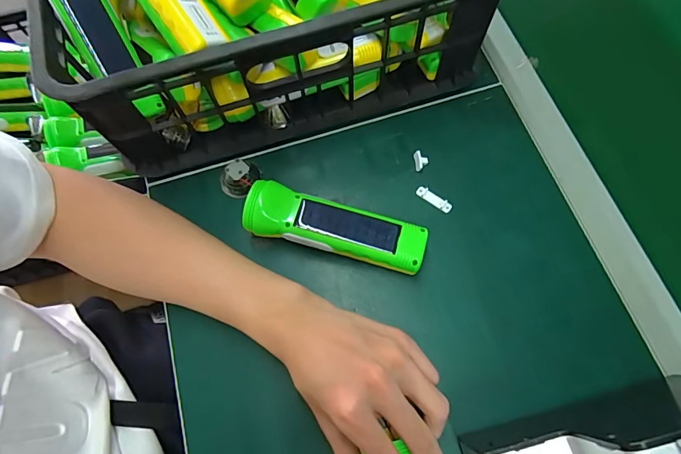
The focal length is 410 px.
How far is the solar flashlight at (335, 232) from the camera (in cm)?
37.5
